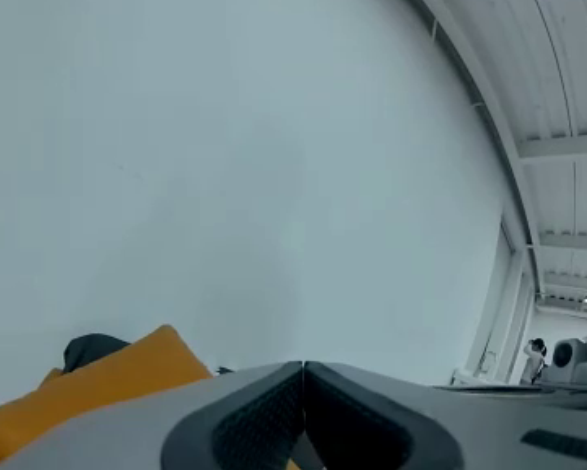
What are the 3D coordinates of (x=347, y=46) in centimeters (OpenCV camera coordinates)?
(21.2, -77.0, 84.7)

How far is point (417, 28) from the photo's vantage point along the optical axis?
1.161m

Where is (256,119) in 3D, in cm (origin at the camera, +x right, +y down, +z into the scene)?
(-10.7, -32.9, 66.1)

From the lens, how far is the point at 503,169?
1.934 meters

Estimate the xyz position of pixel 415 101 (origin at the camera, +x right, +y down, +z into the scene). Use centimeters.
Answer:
(61.6, -68.8, 108.9)

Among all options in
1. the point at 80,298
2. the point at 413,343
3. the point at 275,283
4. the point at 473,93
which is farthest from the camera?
the point at 473,93

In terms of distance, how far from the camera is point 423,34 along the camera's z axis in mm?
1196

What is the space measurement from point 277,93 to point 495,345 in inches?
144.83

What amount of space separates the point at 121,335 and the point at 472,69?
2235mm

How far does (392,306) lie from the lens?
0.989m

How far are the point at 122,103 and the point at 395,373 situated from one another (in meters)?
1.439

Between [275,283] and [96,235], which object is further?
[275,283]

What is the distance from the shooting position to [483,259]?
1603 mm

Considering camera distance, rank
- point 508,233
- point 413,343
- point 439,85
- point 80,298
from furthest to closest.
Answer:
point 508,233
point 439,85
point 413,343
point 80,298

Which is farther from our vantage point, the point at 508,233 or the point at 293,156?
the point at 508,233

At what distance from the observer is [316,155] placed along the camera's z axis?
2.520 feet

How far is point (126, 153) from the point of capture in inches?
19.35

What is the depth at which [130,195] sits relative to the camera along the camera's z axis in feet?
1.643

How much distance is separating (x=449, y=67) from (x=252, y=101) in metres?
1.615

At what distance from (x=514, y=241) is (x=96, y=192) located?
409.1 centimetres

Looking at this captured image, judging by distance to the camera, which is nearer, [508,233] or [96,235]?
[96,235]

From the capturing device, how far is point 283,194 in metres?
0.708

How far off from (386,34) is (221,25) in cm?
86.3
